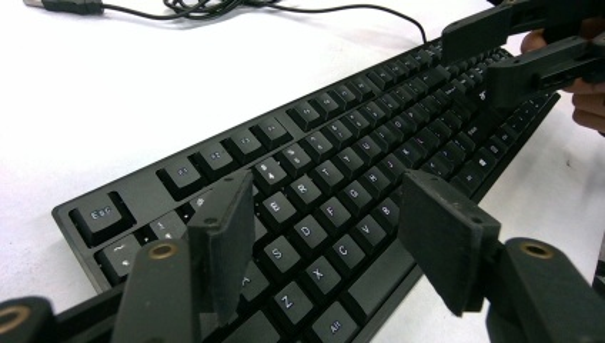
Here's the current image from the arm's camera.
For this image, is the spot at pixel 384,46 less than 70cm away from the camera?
Yes
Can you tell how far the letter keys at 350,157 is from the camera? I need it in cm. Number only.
18.6
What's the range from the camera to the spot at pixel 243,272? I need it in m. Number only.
0.091
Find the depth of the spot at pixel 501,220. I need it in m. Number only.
0.224
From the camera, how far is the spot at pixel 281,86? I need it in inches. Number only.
9.4
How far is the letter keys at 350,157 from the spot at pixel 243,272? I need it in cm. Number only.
11.2
